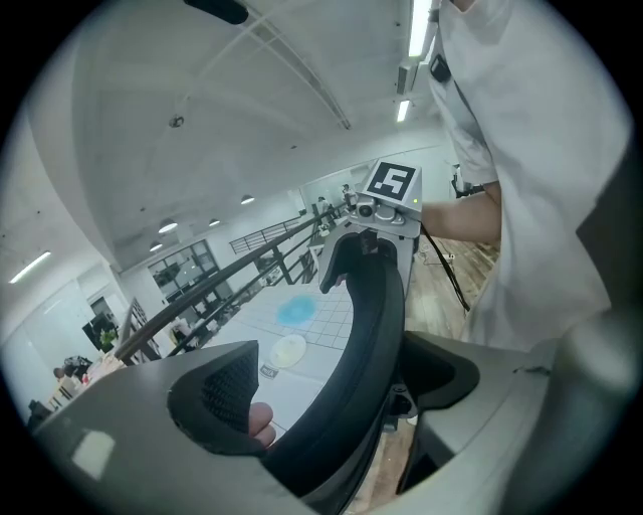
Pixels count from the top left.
Input: Depth of pixel (351, 239) from the viewer?
Output: 0.216 m
Input: Quick sanity check: pixel (323, 357) more than 0.86 m out from the camera? Return a boolean.
Output: false
Input: Give an estimate of the distance between pixel (351, 239) and pixel (431, 174).
Output: 5.940 m
Input: What's the depth to pixel (409, 201)?
Output: 0.170 m
Input: i need the depth for pixel (248, 318)
Output: 0.859 m
Input: Work out how far pixel (431, 174) is from the camera's viewpoint.
Output: 4.113 m
Input: What's the camera's distance to pixel (448, 171)?
Output: 3.817 m
